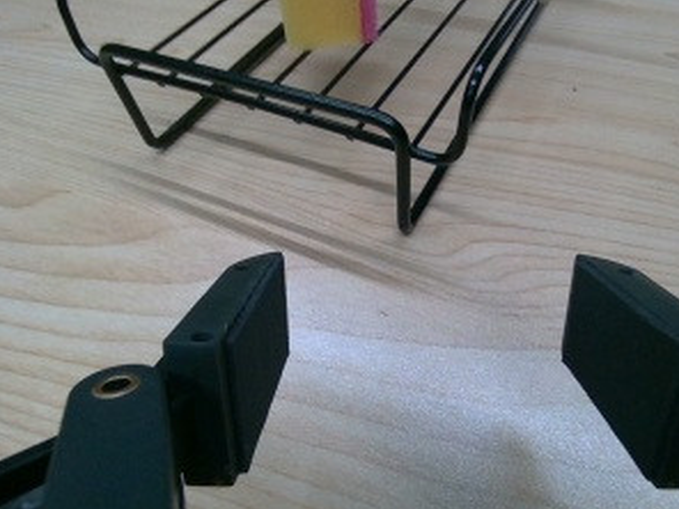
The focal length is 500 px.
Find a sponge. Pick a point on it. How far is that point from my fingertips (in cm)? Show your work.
Where the fingertips would meet: at (426, 301), depth ≈ 11.2 cm
Sponge: at (324, 21), depth ≈ 16.0 cm
Forward = object depth - fingertip depth = 16.0 - 11.2 = 4.8 cm
Right of the fingertips ≈ -2.9 cm
Down from the fingertips ≈ -8.7 cm
Distance = √(forward² + right² + down²) = √(4.8² + (-2.9)² + (-8.7)²) = 10.4 cm
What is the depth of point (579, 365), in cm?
9.6
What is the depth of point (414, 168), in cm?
18.2
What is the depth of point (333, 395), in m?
0.13
